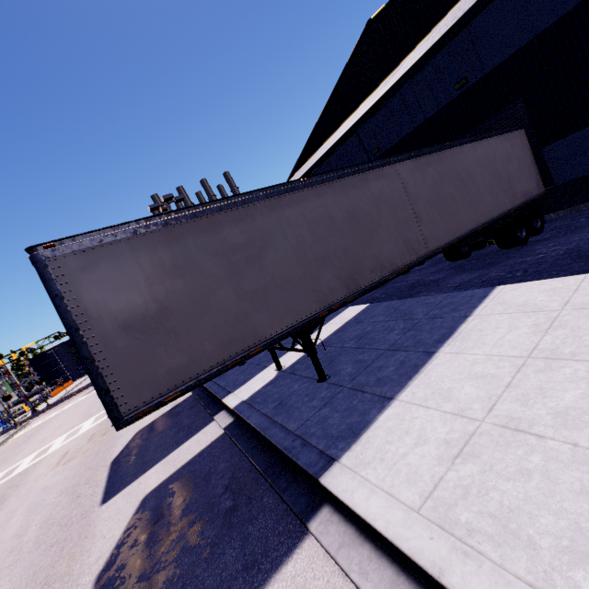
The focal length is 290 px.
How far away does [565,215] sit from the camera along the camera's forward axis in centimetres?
1177

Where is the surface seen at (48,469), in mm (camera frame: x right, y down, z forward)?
(-9404, 6697, 11250)

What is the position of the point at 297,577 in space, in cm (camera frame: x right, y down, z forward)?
(3, 282, 293)

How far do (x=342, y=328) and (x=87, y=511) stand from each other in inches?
291

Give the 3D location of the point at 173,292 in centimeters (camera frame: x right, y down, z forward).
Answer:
(-198, -4, 481)

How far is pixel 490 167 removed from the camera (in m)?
9.71

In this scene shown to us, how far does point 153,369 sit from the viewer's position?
455cm

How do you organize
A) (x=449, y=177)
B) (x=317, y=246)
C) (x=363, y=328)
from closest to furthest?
(x=317, y=246) < (x=363, y=328) < (x=449, y=177)

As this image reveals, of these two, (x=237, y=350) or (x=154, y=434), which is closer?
(x=237, y=350)

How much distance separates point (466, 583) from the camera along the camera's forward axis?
203cm

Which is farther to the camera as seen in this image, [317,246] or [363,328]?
[363,328]

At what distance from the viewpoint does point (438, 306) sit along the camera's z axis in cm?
675

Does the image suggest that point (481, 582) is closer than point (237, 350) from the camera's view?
Yes

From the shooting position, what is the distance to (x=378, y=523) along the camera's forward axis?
2725mm

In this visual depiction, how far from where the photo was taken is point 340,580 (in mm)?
2719

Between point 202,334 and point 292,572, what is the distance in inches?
129

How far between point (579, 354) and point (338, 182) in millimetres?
5147

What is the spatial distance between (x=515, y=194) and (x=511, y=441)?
34.4 feet

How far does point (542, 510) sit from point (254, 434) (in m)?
4.63

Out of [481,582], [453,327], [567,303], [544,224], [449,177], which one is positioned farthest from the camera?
[544,224]

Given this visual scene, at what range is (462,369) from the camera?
4227 mm

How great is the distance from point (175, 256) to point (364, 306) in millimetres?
6465

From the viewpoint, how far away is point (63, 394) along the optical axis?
51.2 metres
